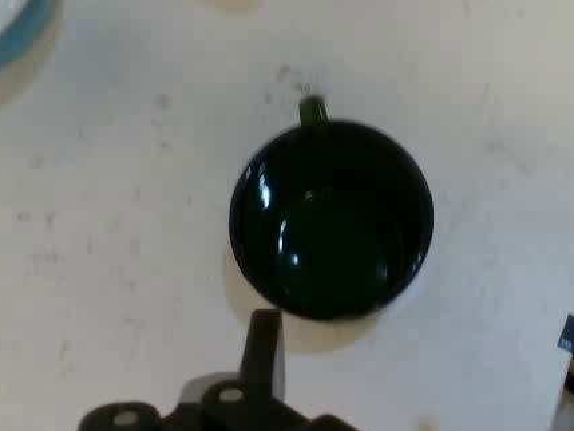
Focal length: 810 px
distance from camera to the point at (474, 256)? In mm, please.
It's roughly 430 millimeters from the lens.
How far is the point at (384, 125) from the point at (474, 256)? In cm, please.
They're about 8.8 centimeters apart.
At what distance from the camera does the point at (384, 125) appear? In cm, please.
About 45.3 centimeters from the camera.
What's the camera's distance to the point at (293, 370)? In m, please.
Roughly 0.429 meters from the viewpoint.
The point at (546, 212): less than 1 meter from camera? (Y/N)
Y
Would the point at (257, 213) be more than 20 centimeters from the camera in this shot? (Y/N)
Y
